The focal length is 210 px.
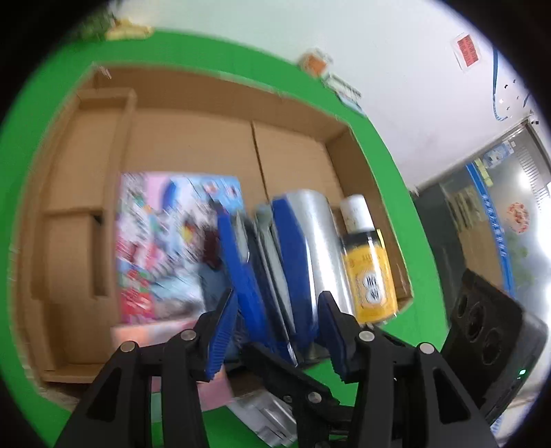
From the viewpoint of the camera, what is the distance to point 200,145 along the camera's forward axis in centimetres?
23.6

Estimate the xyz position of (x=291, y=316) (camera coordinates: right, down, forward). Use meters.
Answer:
(0.011, 0.053, 0.138)

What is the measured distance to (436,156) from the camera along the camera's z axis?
4.439 feet

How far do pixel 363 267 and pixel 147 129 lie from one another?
0.977 ft

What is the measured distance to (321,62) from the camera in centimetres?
53.9

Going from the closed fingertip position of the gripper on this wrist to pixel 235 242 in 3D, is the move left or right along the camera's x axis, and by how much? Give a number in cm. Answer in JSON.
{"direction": "left", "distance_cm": 3.0}

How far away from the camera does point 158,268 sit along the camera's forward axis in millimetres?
140

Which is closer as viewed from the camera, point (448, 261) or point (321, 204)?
point (321, 204)

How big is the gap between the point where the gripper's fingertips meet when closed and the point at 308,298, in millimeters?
22

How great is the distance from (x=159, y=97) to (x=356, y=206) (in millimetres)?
310

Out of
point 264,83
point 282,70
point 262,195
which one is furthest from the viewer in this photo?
point 282,70

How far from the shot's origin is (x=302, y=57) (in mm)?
562

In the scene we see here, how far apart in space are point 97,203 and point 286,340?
6.78 inches

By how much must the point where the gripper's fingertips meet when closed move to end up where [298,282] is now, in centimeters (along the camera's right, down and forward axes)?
(1.6, -0.6, 0.8)

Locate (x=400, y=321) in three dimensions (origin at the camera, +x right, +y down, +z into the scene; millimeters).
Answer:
(244, 162, 341)

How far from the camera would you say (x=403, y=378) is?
60 mm

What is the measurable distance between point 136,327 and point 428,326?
0.597 meters

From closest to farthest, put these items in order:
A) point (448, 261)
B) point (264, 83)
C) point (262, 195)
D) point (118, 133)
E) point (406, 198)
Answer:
point (118, 133) → point (262, 195) → point (264, 83) → point (406, 198) → point (448, 261)

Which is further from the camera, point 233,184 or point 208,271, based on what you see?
point 233,184

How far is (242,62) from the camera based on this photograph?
1.311 feet

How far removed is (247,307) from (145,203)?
0.115m

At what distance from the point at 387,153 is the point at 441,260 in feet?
6.216

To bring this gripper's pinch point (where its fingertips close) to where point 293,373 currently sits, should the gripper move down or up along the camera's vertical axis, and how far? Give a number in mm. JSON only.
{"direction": "down", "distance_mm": 38}

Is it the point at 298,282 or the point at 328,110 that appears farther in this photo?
the point at 328,110

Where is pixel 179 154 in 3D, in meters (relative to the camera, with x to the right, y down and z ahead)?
(-0.111, -0.098, 0.217)

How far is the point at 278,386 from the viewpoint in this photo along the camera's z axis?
0.102 meters

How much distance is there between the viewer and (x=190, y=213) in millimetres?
168
